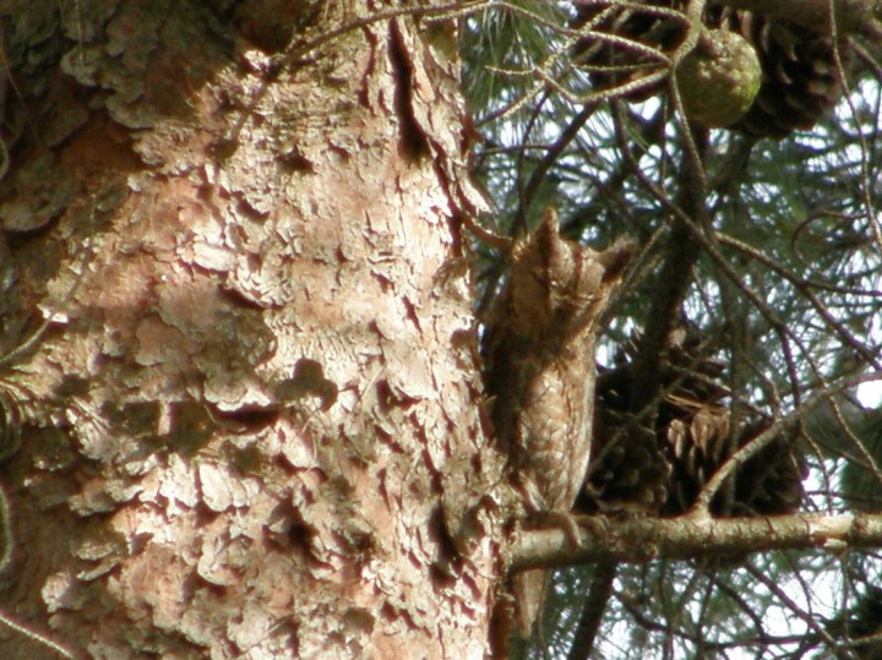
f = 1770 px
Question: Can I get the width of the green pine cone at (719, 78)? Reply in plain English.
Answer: Roughly 39 mm.

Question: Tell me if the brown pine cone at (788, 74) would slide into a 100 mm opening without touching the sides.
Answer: Yes

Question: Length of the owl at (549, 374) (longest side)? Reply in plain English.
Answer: It's about 209 mm long.

